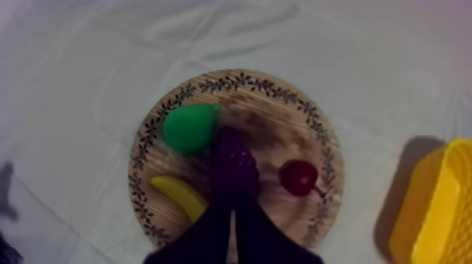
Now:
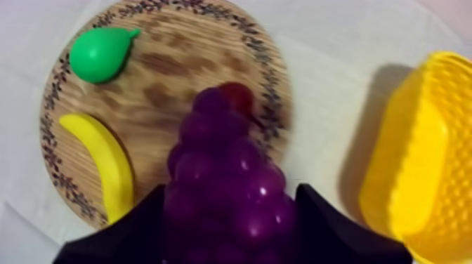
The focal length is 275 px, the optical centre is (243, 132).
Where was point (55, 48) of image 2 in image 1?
[136, 111]
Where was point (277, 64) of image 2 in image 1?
[332, 143]
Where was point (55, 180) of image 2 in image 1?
[146, 230]
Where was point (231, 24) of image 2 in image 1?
[297, 108]
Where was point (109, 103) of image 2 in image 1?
[194, 168]
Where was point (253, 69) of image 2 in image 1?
[315, 147]
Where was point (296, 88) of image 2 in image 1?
[345, 161]
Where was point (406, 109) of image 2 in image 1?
[427, 183]
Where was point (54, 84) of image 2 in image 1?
[141, 146]
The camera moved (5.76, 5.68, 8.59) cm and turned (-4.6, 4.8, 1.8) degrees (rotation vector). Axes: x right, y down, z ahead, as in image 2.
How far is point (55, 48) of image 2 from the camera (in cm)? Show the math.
Same point in image 1: (136, 111)
Lens distortion: too large to triangulate
Depth ~ 29.6 cm
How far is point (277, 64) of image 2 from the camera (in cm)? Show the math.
Same point in image 1: (332, 143)
Lens distortion: small
With the camera's turn undone = (332, 143) rotated by (4.6, -4.8, -1.8) degrees = (307, 119)
Shift in y = 119 - 64 = 55 px
Pixels from centre = 119 - 132 = -13 px
Depth = (focal length * move down - pixels from centre * move ahead) / shift = (275 * 5.68 - (-13) * 8.59) / 55 = (1562 - (-111.67)) / 55 = 1673.67 / 55 = 30.4 cm
